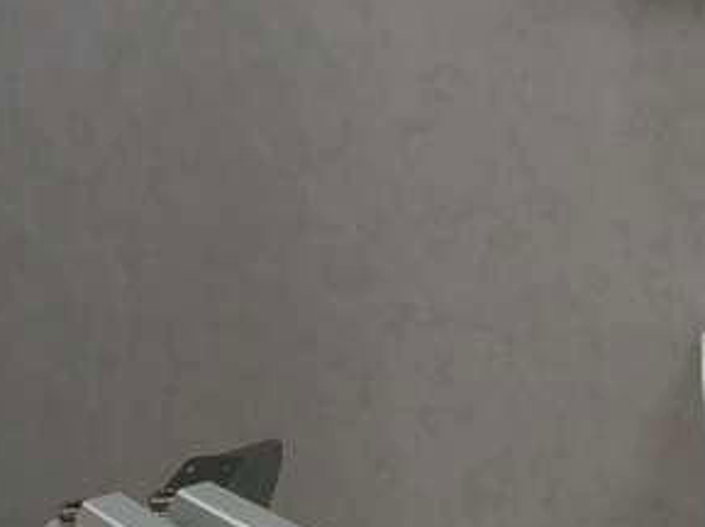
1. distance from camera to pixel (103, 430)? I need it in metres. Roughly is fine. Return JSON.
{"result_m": 0.28}
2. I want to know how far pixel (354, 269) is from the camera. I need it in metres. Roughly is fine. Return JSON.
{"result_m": 0.25}
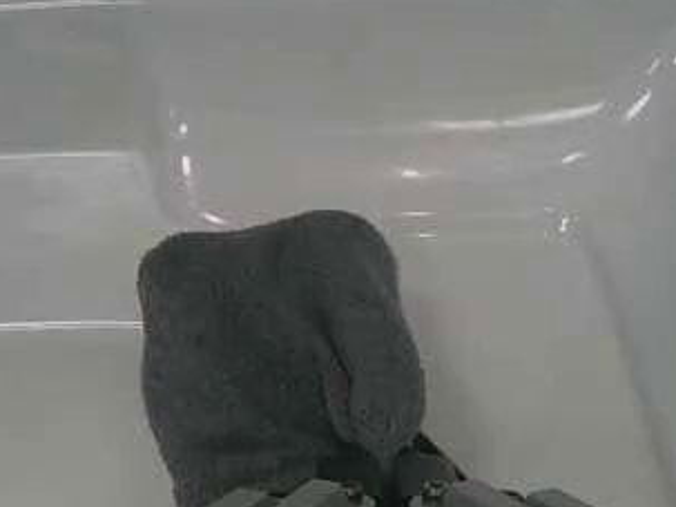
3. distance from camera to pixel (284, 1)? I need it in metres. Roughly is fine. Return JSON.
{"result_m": 0.34}
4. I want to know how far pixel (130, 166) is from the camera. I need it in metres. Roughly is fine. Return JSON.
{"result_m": 0.36}
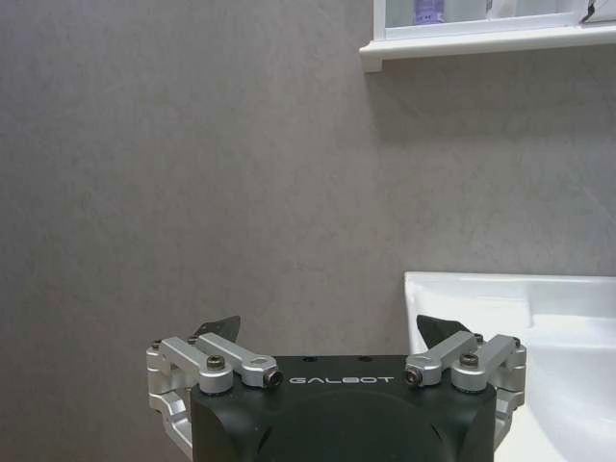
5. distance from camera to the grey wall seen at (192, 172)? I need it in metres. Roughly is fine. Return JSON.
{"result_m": 0.22}
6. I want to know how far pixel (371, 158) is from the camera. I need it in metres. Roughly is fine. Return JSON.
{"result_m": 0.20}
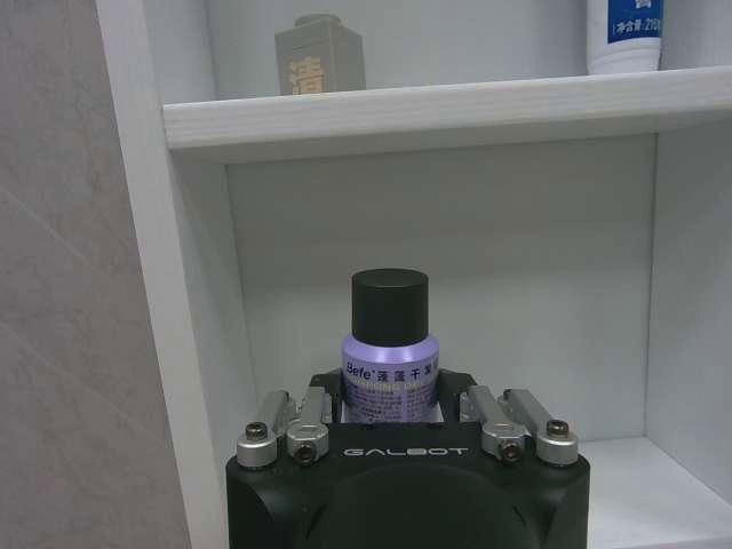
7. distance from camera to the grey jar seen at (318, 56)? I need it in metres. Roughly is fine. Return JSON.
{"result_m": 0.20}
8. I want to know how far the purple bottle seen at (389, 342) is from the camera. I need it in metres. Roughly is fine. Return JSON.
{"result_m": 0.19}
